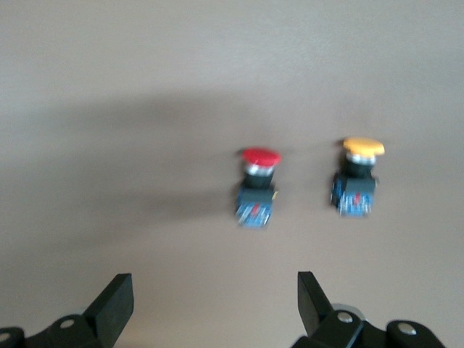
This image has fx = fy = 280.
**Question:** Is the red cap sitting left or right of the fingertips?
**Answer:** right

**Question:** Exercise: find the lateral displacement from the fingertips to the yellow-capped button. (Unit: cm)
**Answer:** right by 13.8 centimetres

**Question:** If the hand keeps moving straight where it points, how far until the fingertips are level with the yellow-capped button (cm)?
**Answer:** 12.0 centimetres

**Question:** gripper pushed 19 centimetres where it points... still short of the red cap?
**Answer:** no

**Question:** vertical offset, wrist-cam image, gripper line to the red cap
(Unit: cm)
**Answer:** up by 6.3 centimetres

